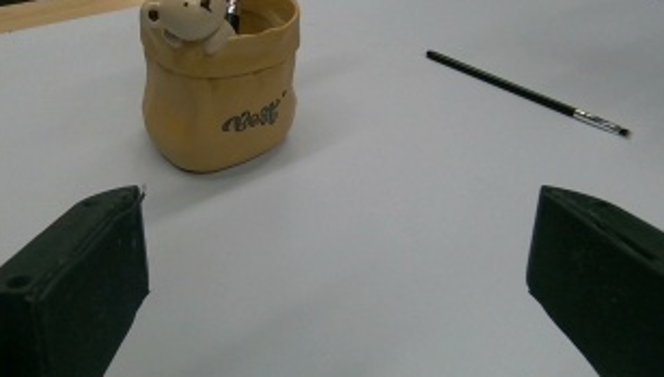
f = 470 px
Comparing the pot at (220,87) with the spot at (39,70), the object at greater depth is the spot at (39,70).
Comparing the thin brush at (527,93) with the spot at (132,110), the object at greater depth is the thin brush at (527,93).
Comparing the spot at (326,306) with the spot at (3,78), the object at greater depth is the spot at (3,78).
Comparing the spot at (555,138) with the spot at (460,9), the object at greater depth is the spot at (460,9).
